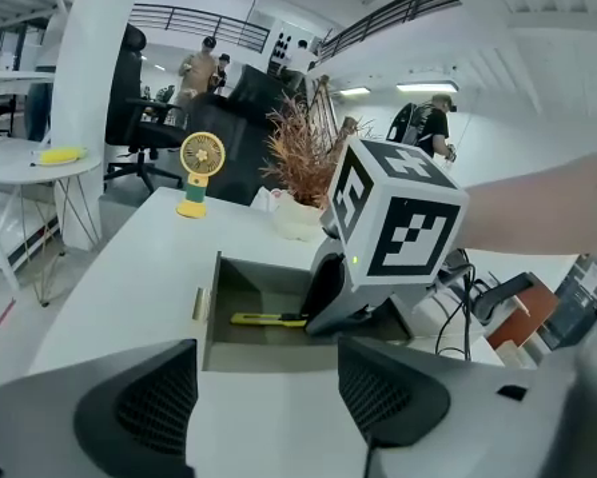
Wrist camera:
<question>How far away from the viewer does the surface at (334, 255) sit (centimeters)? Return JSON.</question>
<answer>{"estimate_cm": 19.8}</answer>
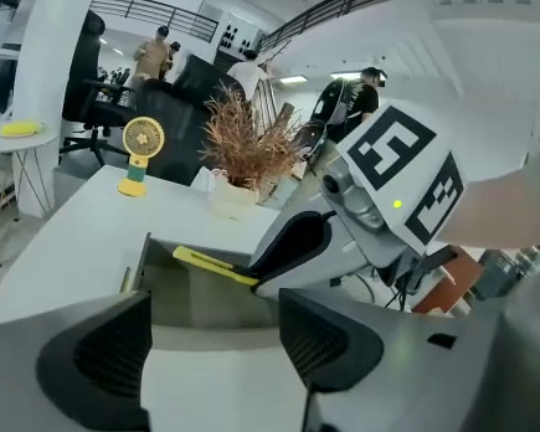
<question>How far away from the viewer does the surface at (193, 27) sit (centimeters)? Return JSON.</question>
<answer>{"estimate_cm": 361.3}</answer>
